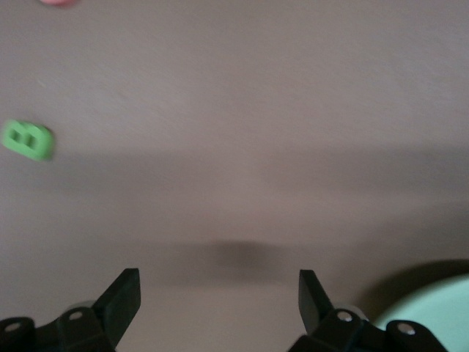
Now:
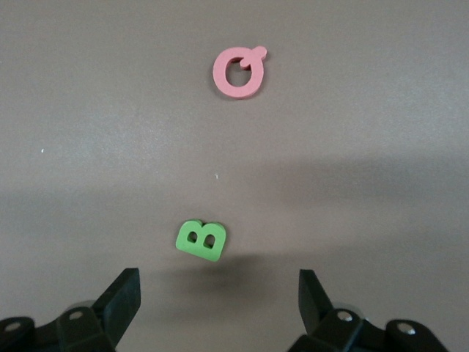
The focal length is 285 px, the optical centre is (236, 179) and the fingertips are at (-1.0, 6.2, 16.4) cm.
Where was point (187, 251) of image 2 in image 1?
[13, 149]
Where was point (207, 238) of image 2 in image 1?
[30, 140]
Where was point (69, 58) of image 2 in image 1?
out of view
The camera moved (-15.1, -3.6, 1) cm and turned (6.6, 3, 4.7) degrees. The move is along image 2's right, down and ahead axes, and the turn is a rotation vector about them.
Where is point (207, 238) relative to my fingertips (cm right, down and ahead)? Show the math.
In image 1: (30, 140)
Lens distortion: small
Corrected for the turn = (30, 140) rotated by (-6.6, -3, -4.7) degrees = (6, 190)
Disparity in x = 6 - 207 = -201 px
Pixels from centre = 6 - 236 = -230 px
Depth = (focal length * move right - pixels from centre * move ahead) / disparity = (285 * (-15.1) - (-230) * 1) / (-201) = (-4303.5 - (-230)) / (-201) = -4073.5 / (-201) = 20.3 cm
Right of the camera = (x - centre x) * depth / focal length = (207 - 236) * 20.3 / 285 = -2.1 cm
Down from the camera = (y - centre y) * depth / focal length = (238 - 179) * 20.3 / 285 = 4.2 cm
From the fingertips = (right, down, depth) - fingertips = (-2.1, 4.2, 20.3) - (-1.0, 6.2, 16.4) = (-1.1, -2.0, 3.9) cm
Would closing now pinch that exact spot? no
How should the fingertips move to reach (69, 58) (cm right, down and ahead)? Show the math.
In image 1: out of view, so can't triangulate
Depth ~ 19.6 cm
Right of the camera = (x - centre x) * depth / focal length = (69 - 236) * 19.6 / 285 = -11.5 cm
Down from the camera = (y - centre y) * depth / focal length = (58 - 179) * 19.6 / 285 = -8.3 cm
From the fingertips = (right, down, depth) - fingertips = (-11.5, -8.3, 19.6) - (-1.0, 6.2, 16.4) = (-10.5, -14.5, 3.2) cm
Would closing now pinch that exact spot? no
